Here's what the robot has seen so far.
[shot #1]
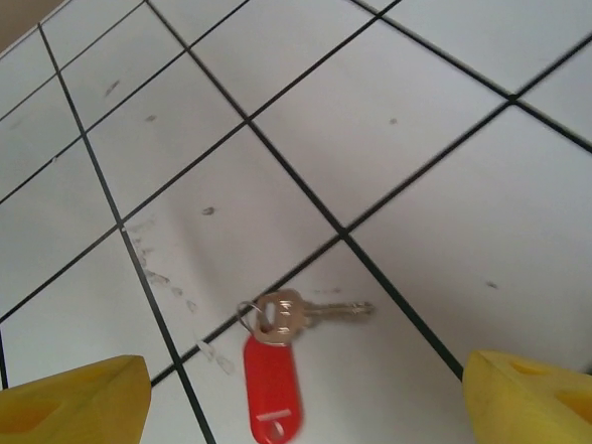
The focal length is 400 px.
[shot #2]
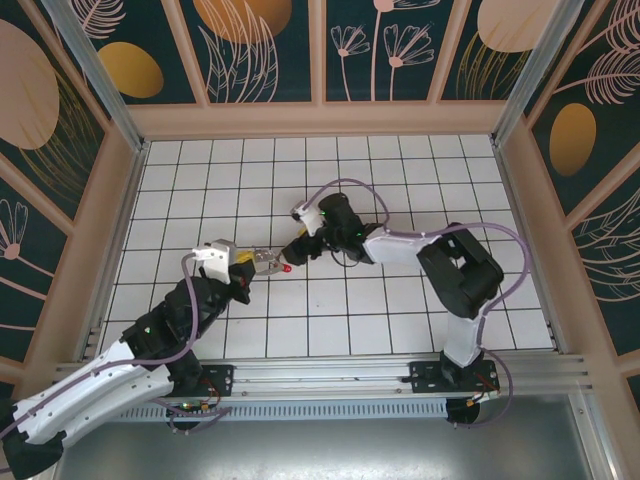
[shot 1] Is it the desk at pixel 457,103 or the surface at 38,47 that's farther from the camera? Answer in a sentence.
Of the desk at pixel 457,103 and the surface at 38,47, the one farther from the camera is the surface at 38,47.
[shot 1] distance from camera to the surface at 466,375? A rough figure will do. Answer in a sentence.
As far as I can tell, the surface at 466,375 is 9 cm from the camera.
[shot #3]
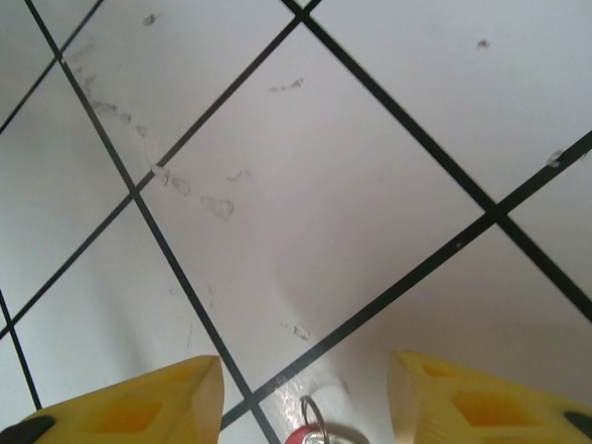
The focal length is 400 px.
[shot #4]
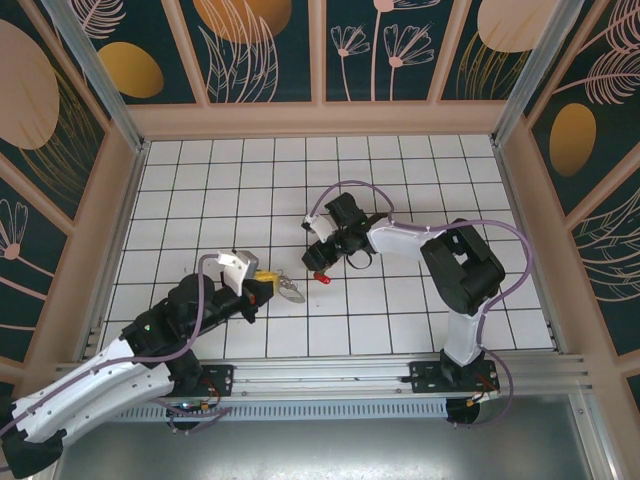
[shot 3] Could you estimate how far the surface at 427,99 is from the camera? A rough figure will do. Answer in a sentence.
The camera sees the surface at 427,99 at a depth of 13 cm.
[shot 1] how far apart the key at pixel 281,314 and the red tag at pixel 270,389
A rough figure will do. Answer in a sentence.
In the real scene, the key at pixel 281,314 and the red tag at pixel 270,389 are separated by 3 cm, point to point.
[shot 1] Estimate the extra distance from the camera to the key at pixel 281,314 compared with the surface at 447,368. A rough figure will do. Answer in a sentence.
The extra depth of the key at pixel 281,314 over the surface at 447,368 is 3 cm.
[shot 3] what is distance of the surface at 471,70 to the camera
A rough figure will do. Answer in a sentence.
The camera is separated from the surface at 471,70 by 12 cm.
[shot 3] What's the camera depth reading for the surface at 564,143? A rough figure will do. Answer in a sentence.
From where the picture was taken, the surface at 564,143 is about 11 cm away.
